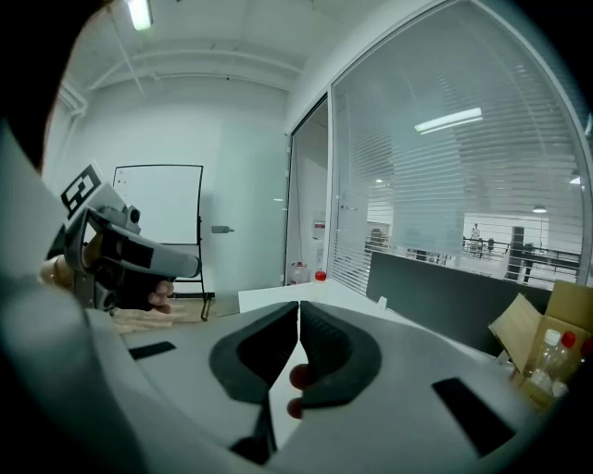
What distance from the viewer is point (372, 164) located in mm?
668

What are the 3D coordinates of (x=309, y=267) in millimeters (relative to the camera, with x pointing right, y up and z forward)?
(195, -548, 2169)

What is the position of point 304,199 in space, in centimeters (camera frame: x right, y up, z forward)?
(10.7, 52.8, 217.9)

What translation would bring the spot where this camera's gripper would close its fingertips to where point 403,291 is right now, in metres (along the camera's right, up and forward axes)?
(0.439, -0.187, 0.359)

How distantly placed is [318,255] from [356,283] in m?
1.337

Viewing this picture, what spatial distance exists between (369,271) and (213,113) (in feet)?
7.733

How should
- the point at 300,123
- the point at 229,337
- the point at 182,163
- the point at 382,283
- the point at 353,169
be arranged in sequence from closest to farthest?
the point at 229,337
the point at 382,283
the point at 353,169
the point at 182,163
the point at 300,123

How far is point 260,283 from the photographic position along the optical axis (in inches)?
65.36

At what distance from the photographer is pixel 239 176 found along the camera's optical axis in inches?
57.29

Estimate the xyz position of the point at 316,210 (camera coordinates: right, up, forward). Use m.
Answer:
(0.311, 0.366, 2.283)

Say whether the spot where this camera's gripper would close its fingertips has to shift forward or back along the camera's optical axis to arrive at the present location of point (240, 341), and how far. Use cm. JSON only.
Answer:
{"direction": "back", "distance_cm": 5.7}

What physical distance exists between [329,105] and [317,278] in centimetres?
133.2

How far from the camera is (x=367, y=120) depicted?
65.1cm

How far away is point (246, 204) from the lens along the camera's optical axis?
4.987 ft

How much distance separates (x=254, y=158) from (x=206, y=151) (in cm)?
59.4

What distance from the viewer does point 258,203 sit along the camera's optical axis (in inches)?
62.73

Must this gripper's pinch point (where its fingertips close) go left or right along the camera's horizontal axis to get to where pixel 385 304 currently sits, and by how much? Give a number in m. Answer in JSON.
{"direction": "right", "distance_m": 0.401}

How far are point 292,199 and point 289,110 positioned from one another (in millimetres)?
1360

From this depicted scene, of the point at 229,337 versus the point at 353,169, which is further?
the point at 353,169

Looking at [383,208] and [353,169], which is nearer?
[383,208]

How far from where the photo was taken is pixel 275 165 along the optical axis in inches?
66.17

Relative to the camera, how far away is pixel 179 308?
50.68 inches

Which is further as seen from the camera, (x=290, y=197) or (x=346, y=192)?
(x=290, y=197)

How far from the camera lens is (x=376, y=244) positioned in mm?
670

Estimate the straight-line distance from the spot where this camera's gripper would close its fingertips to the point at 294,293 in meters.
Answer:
0.642

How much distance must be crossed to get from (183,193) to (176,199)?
10.4 cm

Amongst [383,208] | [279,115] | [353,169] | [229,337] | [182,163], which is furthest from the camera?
[279,115]
